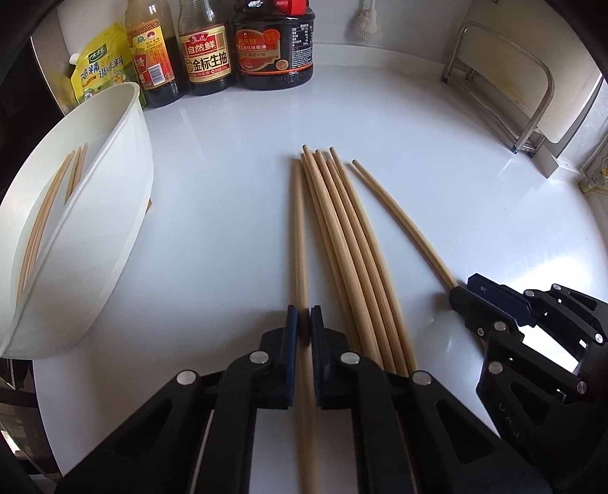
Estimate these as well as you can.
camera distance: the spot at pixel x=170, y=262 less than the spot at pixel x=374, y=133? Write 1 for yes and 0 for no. 1
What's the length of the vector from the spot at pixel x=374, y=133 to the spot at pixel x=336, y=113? 4.9 centimetres
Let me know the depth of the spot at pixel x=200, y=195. 16.5 centimetres
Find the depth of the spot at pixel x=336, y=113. 21.5 centimetres
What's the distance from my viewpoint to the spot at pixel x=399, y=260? 14.6 centimetres
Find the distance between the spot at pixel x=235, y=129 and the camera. 20.2 centimetres
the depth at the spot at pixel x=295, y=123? 20.4 centimetres
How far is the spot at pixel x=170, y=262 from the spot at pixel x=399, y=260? 15.5 centimetres
